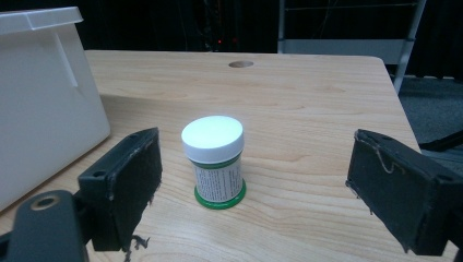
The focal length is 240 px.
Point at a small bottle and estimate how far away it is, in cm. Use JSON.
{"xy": [213, 138], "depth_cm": 14.9}
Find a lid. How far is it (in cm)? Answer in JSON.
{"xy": [31, 20], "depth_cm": 16.8}
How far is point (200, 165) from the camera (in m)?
0.150
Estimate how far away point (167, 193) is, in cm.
18.4
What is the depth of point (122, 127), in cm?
28.4
